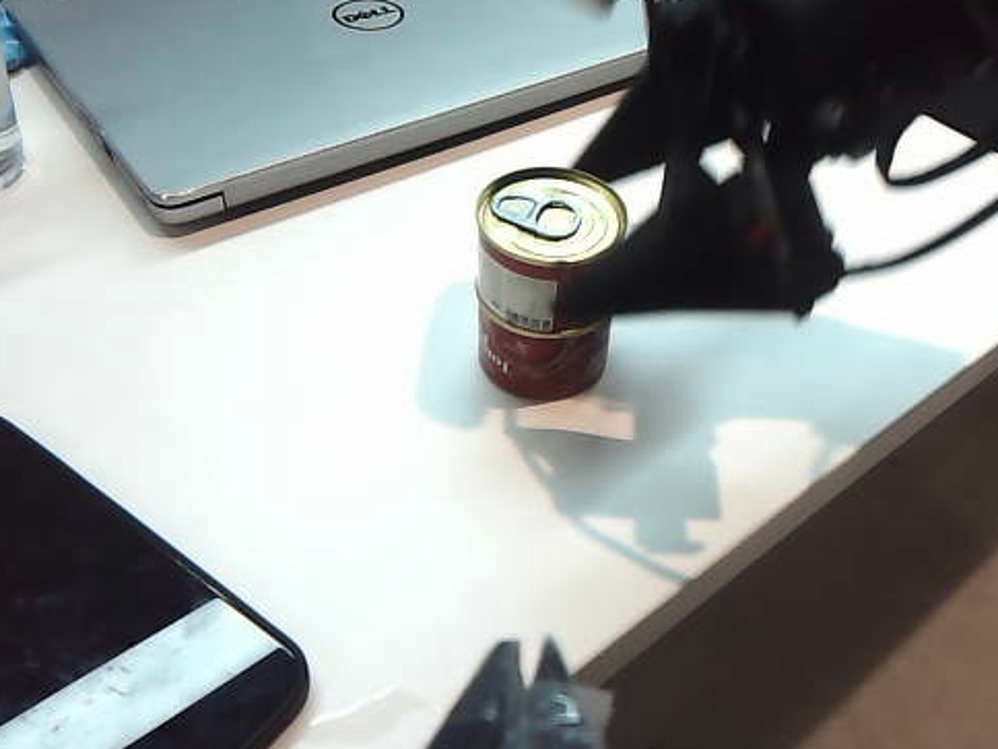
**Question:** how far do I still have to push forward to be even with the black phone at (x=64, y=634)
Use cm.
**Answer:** 12.4 cm

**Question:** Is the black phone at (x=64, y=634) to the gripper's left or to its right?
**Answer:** left

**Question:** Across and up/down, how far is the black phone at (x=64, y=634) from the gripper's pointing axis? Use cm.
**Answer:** 15.0 cm to the left, then 13.4 cm down

